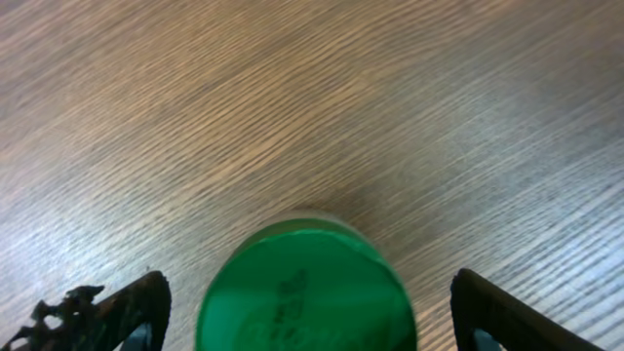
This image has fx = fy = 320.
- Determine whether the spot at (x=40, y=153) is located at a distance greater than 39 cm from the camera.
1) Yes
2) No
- 2) No
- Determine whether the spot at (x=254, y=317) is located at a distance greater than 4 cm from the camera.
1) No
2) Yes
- 2) Yes
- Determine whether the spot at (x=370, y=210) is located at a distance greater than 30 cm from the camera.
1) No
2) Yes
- 1) No
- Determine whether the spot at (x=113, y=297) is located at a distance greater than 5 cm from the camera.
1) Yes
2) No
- 1) Yes
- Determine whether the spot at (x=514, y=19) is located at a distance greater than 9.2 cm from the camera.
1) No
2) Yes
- 2) Yes
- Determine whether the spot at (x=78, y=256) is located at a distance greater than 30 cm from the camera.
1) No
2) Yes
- 1) No
